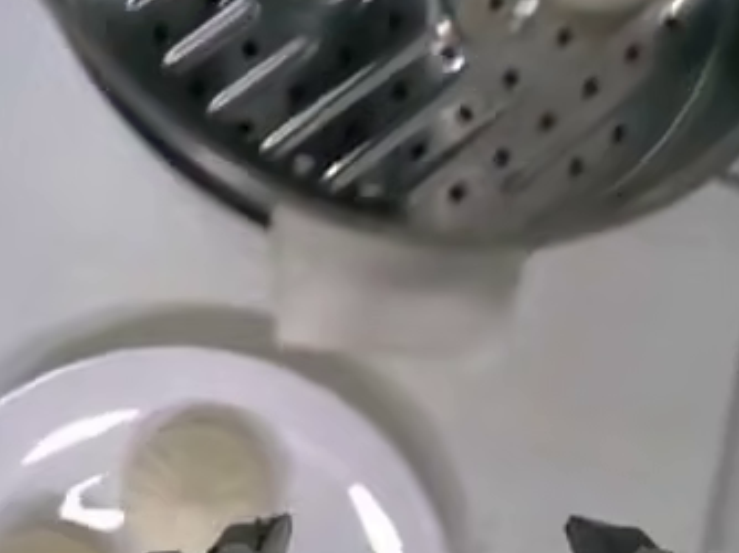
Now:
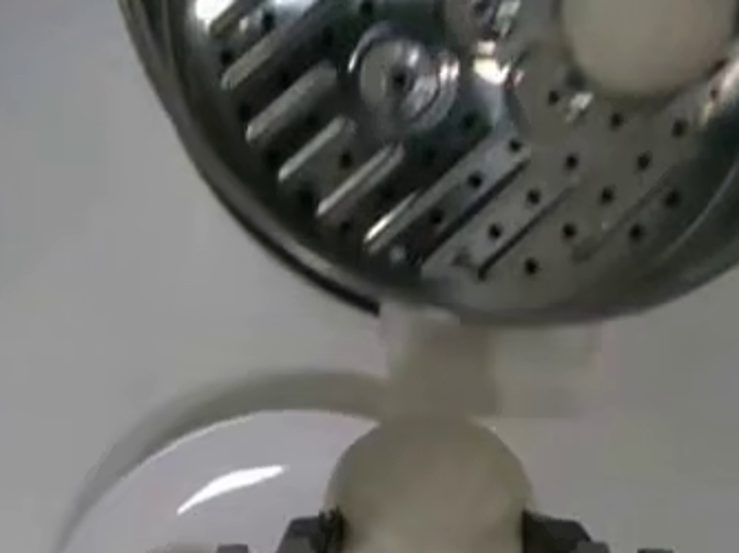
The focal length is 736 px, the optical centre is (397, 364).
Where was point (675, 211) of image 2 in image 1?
[622, 146]
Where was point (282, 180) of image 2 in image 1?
[169, 64]
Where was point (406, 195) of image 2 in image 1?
[318, 97]
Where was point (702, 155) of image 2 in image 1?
[654, 87]
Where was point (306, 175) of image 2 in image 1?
[200, 62]
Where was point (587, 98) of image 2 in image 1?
[533, 4]
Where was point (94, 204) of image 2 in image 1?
out of view
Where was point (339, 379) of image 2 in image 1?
[243, 319]
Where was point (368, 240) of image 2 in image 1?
[270, 143]
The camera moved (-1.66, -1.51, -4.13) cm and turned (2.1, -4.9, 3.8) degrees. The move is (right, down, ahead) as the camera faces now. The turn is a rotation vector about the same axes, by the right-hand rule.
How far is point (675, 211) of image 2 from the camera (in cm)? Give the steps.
Same point in image 1: (622, 146)
Lens distortion: small
With the camera's turn undone = (622, 146) rotated by (-2.1, 4.9, -3.8) degrees = (675, 152)
Shift in y = 152 - 211 = -59 px
Pixels from centre = 152 - 364 = -212 px
Depth = (focal length * move down - pixels from centre * move ahead) / shift = (736 * (-1.51) - (-212) * (-4.13)) / (-59) = (-1111.36 - 875.56) / (-59) = -1986.92 / (-59) = 33.7 cm
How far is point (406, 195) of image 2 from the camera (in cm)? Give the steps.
Same point in image 1: (318, 97)
Lens distortion: small
With the camera's turn undone = (318, 97) rotated by (-2.1, 4.9, -3.8) degrees = (366, 132)
Shift in y = 132 - 195 = -63 px
Pixels from centre = 132 - 364 = -232 px
Depth = (focal length * move down - pixels from centre * move ahead) / shift = (736 * (-1.51) - (-232) * (-4.13)) / (-63) = (-1111.36 - 958.16) / (-63) = -2069.52 / (-63) = 32.8 cm
